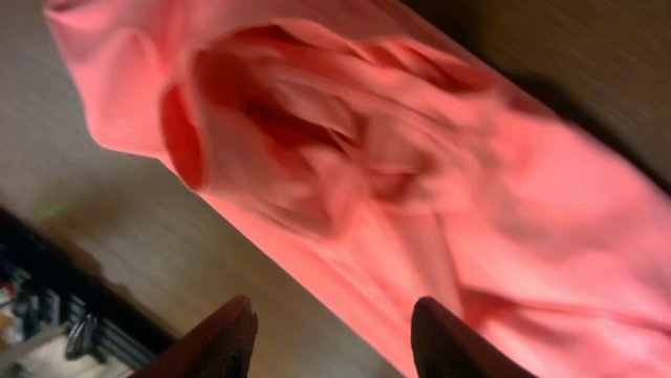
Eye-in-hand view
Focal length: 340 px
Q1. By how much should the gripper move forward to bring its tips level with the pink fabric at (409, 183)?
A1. 90 mm

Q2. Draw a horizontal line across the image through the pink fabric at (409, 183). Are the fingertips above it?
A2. no

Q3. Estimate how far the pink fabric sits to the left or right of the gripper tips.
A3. 39 mm to the right

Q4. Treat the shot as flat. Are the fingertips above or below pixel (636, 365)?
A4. above

